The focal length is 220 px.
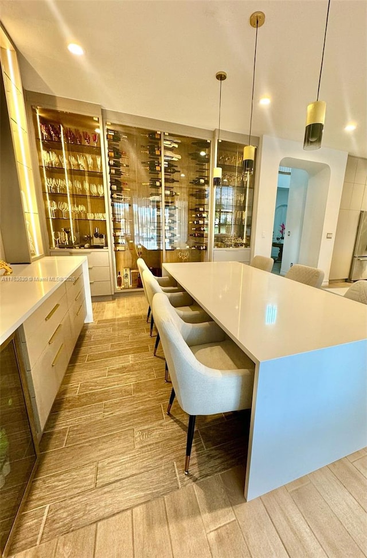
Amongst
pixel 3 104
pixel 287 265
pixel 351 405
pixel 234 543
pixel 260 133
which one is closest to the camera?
pixel 234 543

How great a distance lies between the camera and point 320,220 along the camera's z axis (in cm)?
467

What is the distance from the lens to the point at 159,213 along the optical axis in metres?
3.87

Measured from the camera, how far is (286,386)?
0.88 meters

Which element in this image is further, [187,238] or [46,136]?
[187,238]

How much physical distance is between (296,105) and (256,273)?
2474mm

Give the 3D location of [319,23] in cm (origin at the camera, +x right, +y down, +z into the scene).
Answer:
(109, -205, 174)

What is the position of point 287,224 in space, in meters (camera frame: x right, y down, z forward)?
(2.65, -1.39, 5.54)

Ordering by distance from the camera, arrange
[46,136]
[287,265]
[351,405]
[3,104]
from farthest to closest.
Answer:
[287,265] → [46,136] → [3,104] → [351,405]

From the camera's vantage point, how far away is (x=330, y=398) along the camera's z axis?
100 centimetres

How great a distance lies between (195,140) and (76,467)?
436cm

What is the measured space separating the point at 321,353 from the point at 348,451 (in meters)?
0.79

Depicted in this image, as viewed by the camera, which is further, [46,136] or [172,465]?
[46,136]

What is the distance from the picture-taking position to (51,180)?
10.4 feet

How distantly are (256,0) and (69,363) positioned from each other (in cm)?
324

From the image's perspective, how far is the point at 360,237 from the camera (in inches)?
199

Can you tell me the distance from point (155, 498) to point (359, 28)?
3.54 meters

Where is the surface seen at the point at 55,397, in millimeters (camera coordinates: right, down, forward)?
(-884, 818, 1493)

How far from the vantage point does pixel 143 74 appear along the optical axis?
2.38 m

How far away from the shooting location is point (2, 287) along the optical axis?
145cm

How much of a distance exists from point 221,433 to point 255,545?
494 millimetres

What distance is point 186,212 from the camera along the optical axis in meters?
4.09

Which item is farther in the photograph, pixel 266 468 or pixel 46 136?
pixel 46 136
